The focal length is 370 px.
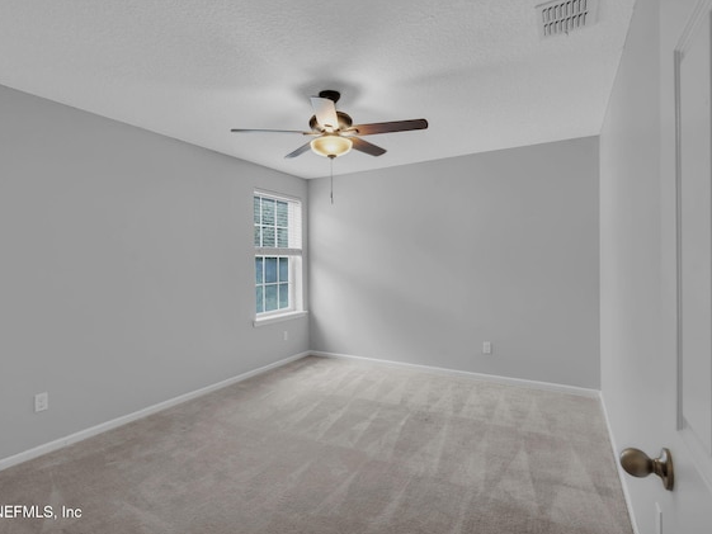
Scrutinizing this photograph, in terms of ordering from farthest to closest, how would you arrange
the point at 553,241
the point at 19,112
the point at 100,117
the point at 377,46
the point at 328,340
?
the point at 328,340 → the point at 553,241 → the point at 100,117 → the point at 19,112 → the point at 377,46

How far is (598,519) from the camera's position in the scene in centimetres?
197

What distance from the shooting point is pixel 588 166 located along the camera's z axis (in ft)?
11.9

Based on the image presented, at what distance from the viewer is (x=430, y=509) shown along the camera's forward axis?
2.04 metres

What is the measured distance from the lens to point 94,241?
287 cm

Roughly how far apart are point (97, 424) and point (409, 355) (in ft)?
10.4

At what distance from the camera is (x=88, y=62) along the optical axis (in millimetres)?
2157

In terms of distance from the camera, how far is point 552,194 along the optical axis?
3778mm

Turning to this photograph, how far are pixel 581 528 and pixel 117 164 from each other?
155 inches

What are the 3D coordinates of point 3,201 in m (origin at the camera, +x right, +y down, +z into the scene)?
(-2.31, -0.43, 2.40)

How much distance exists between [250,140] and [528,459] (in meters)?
3.45

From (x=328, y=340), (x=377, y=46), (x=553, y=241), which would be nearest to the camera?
(x=377, y=46)

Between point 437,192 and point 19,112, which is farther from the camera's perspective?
point 437,192

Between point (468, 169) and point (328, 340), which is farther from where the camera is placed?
point (328, 340)

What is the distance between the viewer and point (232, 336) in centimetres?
409

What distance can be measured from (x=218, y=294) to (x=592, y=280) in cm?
372

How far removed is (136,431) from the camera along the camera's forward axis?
292 centimetres

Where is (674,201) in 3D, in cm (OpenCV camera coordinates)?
(56, -12, 67)

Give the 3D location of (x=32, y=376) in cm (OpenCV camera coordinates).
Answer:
(-224, 75, 253)

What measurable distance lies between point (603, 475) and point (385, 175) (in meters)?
3.57

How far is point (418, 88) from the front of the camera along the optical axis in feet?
8.35

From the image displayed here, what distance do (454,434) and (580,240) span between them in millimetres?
2230

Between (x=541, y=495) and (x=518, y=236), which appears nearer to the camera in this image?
(x=541, y=495)
